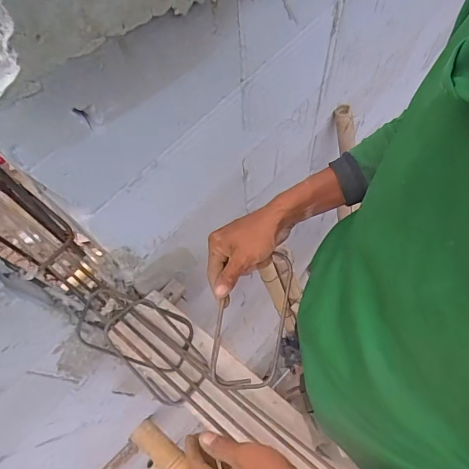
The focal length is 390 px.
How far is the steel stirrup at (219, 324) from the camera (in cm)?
54.2
